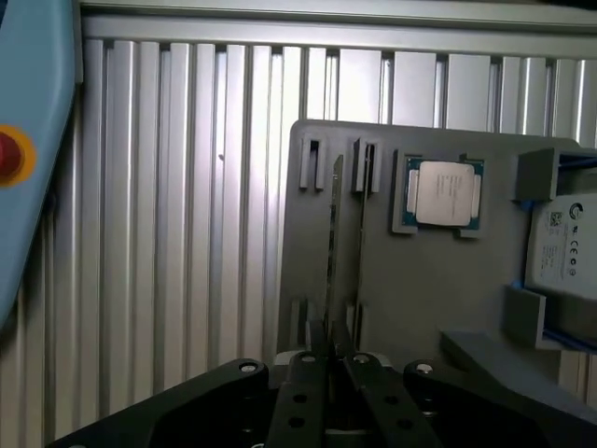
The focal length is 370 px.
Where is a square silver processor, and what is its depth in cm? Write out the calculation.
Pixel: (444, 189)
Edge pixels: (408, 191), (480, 196)
Apparent size = √((480 − 408)² + (196 − 191)²) = 72 px
Real size ≈ 4.9 cm
Depth = focal length × real size / apparent size = 370 × 4.9 / 72 = 25.2 cm
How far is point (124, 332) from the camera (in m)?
0.267
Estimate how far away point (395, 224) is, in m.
0.248
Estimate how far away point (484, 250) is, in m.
0.260
